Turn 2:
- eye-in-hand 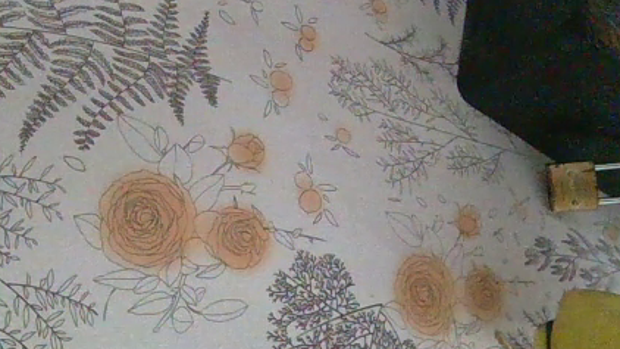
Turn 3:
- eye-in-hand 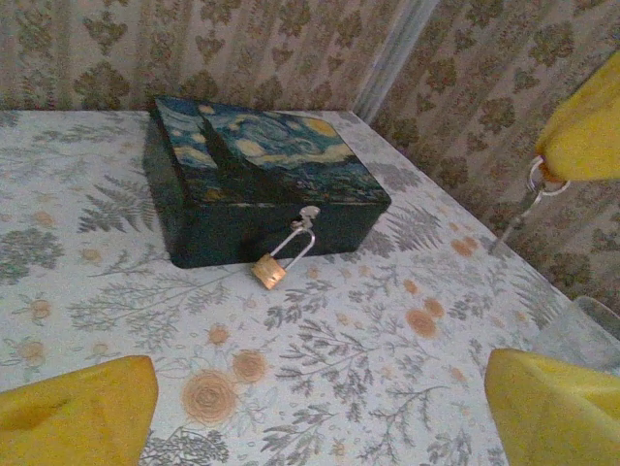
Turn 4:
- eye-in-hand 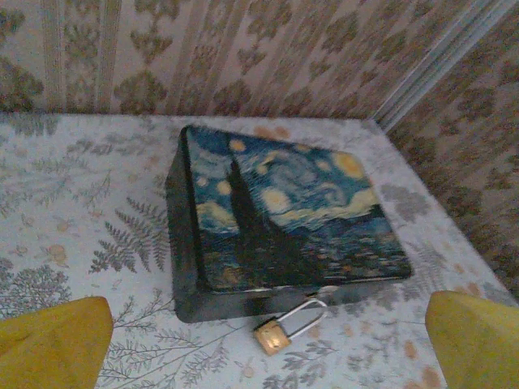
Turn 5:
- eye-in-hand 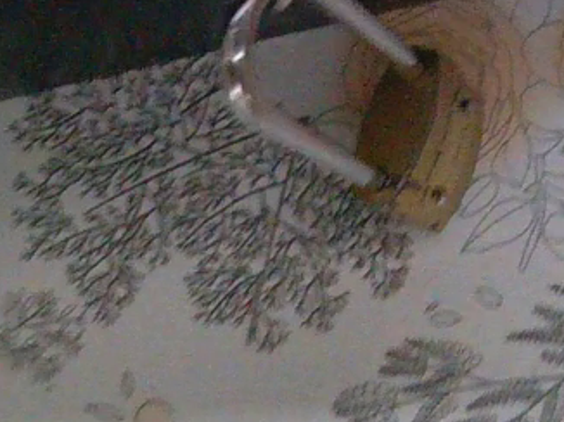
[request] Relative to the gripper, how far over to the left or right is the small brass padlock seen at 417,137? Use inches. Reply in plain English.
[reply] Measured sideways from the fingers, the position of the small brass padlock seen at 417,137 is 1.4 inches right.
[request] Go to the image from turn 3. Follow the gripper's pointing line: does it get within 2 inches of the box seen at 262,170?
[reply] No
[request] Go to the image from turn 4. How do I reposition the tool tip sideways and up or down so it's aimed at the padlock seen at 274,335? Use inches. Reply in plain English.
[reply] Pointing the fingers straight at the padlock seen at 274,335 calls for a shift of 0.4 inches right and 7.1 inches down.
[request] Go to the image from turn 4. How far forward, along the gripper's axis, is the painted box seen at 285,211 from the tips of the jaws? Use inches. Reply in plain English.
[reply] Measured along the approach axis, the fingertips are short of the painted box seen at 285,211 by 8.1 inches.
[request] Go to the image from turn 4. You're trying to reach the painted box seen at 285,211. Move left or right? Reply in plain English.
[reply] Relative to my fingers, the painted box seen at 285,211 is on my right.
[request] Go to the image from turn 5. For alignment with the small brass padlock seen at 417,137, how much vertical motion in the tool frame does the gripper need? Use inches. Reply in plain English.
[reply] In the gripper frame, the vertical correction needed to align with the small brass padlock seen at 417,137 is 0.6 inches up.
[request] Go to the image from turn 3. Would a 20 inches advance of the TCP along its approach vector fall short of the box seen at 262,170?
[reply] No
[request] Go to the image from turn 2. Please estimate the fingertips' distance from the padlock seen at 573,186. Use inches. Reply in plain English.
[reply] The gap between the jaw tips and the padlock seen at 573,186 is about 12.4 inches.
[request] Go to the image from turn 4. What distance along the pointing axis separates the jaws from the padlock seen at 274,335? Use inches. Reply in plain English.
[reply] The gripper's remaining advance to be level with the padlock seen at 274,335 is 5.6 inches.
